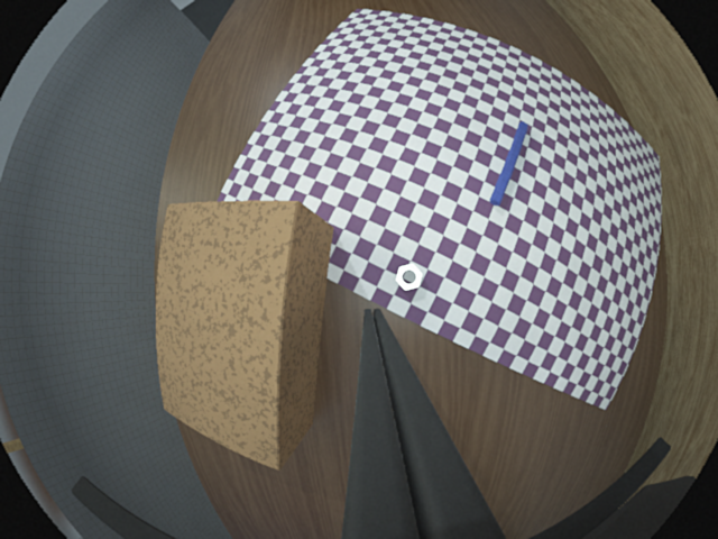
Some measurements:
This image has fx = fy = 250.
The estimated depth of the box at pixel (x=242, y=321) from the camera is ninety-eight millimetres.
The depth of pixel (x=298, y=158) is one hundred fifty-seven millimetres.
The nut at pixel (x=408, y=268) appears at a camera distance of one hundred thirty-four millimetres.
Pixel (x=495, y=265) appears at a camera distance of one hundred thirty-two millimetres.
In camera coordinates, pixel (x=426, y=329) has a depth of one hundred forty millimetres.
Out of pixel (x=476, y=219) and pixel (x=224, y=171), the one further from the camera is pixel (x=224, y=171).
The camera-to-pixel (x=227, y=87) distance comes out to one hundred eighty-one millimetres.
